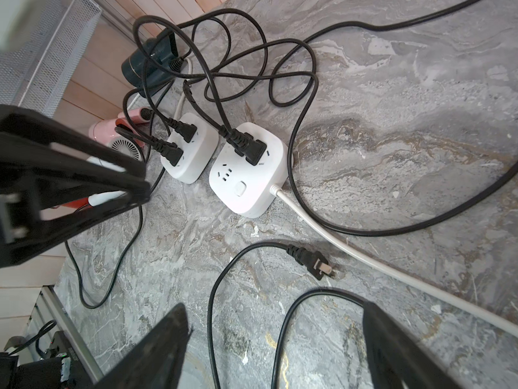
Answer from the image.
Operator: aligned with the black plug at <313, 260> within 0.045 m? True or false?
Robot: False
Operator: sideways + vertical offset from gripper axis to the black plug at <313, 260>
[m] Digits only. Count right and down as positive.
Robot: (0.032, 0.049)
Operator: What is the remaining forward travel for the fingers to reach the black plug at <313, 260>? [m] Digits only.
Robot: 0.085
